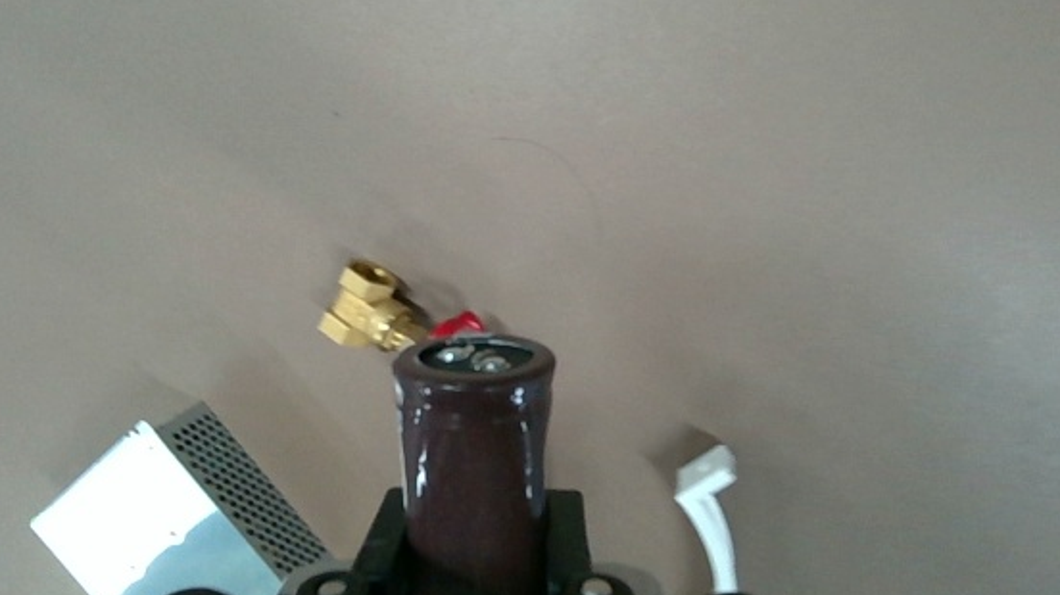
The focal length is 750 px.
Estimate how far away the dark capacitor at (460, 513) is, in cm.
13.8
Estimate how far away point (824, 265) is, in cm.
31.3
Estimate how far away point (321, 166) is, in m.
0.34
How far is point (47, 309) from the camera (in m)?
0.39
